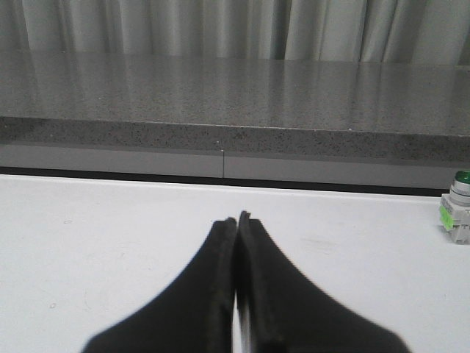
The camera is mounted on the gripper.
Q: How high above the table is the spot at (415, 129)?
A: Its height is 96 millimetres.
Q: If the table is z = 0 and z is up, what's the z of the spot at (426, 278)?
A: Its height is 0 millimetres.
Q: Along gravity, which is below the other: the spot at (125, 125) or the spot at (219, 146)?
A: It's the spot at (219, 146).
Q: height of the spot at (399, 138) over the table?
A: Its height is 89 millimetres.
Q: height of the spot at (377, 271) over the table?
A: Its height is 0 millimetres.
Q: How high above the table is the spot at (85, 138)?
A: Its height is 67 millimetres.
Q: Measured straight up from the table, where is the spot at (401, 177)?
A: It's 25 millimetres up.
